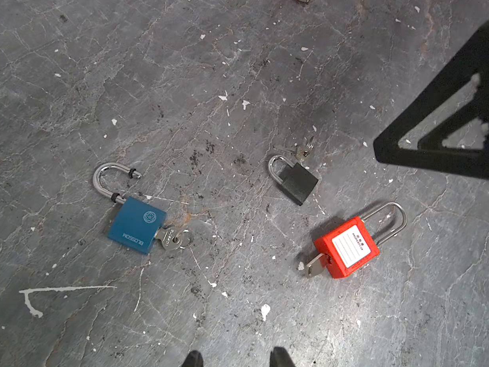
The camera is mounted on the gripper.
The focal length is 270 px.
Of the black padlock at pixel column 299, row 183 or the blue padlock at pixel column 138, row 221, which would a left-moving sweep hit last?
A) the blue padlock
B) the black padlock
A

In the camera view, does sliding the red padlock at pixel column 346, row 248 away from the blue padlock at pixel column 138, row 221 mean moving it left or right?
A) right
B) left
A

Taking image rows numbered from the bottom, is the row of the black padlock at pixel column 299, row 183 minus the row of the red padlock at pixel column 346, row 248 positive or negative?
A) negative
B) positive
B

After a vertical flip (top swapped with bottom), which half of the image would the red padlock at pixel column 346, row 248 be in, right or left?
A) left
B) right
B

